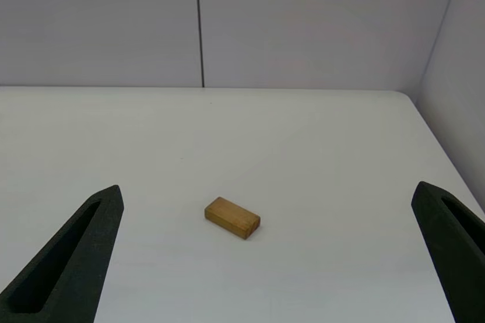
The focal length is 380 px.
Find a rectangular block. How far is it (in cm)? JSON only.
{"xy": [227, 214], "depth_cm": 40.1}
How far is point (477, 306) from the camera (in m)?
0.09
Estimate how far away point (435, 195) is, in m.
0.11
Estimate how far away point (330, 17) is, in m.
0.56
